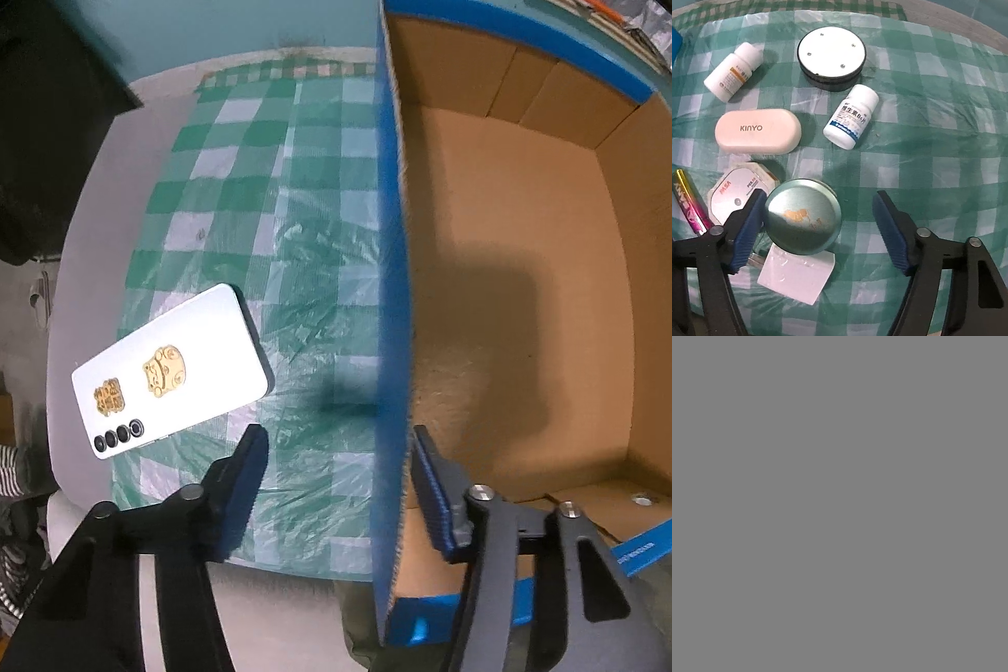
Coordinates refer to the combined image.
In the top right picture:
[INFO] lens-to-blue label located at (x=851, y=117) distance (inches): 5.6
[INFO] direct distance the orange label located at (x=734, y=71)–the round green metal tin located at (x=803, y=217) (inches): 5.4
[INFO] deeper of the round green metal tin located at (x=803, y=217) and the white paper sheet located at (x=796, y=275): white paper sheet
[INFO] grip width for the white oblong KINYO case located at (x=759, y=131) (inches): 1.4
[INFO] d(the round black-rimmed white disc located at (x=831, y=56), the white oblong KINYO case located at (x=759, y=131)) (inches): 3.4
